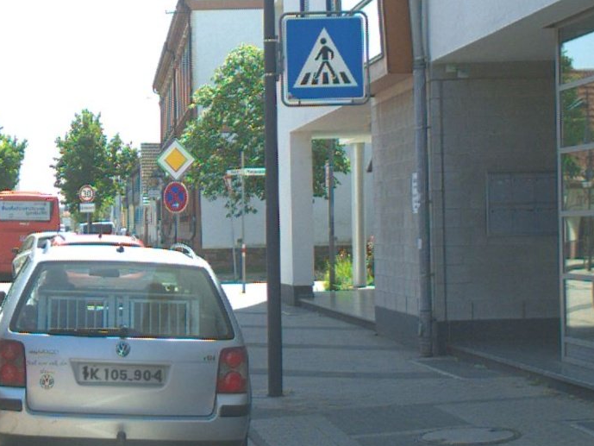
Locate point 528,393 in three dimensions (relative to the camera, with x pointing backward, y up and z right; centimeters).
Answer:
(-1241, -141, 198)

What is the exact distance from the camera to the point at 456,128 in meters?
16.2

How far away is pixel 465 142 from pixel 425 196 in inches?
28.8

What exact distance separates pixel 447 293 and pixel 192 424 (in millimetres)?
8557

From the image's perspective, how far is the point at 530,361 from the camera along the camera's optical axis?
44.2 ft

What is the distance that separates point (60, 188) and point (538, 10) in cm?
3949

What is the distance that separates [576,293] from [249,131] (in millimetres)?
28690

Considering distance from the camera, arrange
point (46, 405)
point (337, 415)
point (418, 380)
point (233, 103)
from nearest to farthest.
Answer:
point (46, 405), point (337, 415), point (418, 380), point (233, 103)

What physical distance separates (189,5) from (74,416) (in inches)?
1700

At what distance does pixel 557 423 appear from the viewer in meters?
10.6

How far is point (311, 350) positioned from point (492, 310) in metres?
2.37

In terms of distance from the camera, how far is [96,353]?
312 inches

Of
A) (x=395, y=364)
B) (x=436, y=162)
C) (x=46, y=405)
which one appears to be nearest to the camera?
(x=46, y=405)

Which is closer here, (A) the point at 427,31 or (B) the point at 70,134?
(A) the point at 427,31

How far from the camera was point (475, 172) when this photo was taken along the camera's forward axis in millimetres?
16218

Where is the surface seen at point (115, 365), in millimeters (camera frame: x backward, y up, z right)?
(-7952, -783, -1039)

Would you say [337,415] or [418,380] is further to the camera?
[418,380]

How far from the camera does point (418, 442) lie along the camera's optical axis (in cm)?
1023

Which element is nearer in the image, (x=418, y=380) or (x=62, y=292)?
(x=62, y=292)

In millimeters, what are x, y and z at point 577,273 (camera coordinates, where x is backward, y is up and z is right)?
(-13204, -436, 2541)

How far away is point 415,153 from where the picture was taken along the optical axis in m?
17.1

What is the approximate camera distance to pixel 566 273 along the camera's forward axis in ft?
44.1

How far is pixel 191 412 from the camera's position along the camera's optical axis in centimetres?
796
